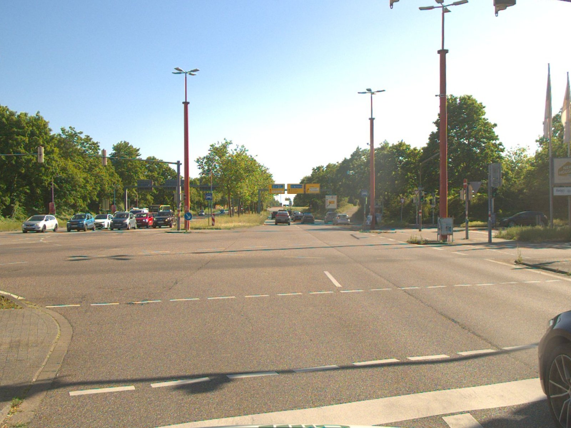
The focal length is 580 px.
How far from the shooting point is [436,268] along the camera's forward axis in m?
16.5

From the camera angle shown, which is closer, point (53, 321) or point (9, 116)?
point (53, 321)

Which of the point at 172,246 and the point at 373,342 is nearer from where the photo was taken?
the point at 373,342

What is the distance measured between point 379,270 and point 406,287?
135 inches

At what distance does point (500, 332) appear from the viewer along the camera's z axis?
7.75 meters

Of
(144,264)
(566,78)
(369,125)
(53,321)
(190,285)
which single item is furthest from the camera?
(369,125)

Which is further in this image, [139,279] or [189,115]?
[189,115]

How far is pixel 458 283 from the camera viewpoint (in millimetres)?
13246

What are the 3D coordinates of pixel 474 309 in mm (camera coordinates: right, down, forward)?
(3114, 1496, 9564)

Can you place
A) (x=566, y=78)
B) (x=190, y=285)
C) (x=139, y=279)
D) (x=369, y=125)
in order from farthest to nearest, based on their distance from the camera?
1. (x=369, y=125)
2. (x=566, y=78)
3. (x=139, y=279)
4. (x=190, y=285)

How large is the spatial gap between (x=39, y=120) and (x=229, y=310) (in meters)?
62.6

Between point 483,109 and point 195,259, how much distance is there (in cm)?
5540

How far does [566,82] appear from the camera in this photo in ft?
124

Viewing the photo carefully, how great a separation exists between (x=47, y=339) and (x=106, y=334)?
74 cm

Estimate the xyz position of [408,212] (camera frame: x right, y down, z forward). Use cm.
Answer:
(1628, -24, 7687)

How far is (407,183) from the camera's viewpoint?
2965 inches

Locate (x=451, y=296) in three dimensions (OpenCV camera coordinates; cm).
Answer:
(316, 151, 1108)

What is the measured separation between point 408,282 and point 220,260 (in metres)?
6.96

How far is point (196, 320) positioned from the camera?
852 cm

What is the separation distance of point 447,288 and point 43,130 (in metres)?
61.6

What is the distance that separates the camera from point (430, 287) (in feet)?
40.5

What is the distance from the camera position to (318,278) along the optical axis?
13.7 meters

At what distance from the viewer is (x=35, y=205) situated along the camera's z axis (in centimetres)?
7878
